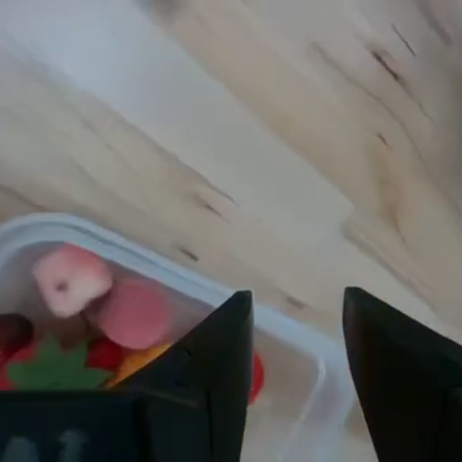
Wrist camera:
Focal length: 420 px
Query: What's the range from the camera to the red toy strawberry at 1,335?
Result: Approx. 171 mm
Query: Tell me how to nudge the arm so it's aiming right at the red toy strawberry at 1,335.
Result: Left 117 mm / down 42 mm
